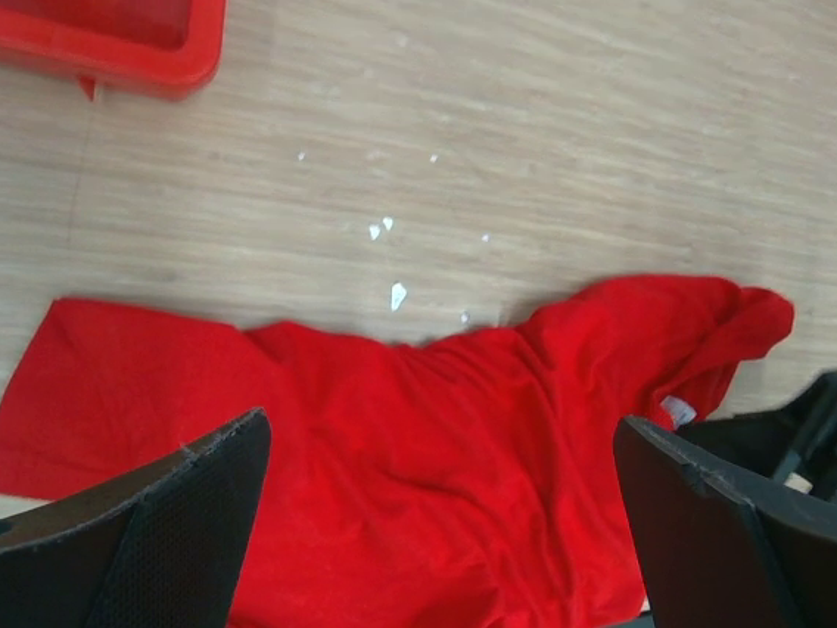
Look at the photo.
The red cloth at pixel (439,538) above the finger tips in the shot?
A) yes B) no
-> B
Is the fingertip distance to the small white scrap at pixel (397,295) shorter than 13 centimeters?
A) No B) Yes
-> A
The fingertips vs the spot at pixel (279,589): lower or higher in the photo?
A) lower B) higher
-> B
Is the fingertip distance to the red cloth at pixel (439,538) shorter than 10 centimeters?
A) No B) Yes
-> A
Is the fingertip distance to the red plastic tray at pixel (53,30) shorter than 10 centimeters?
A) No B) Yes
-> A
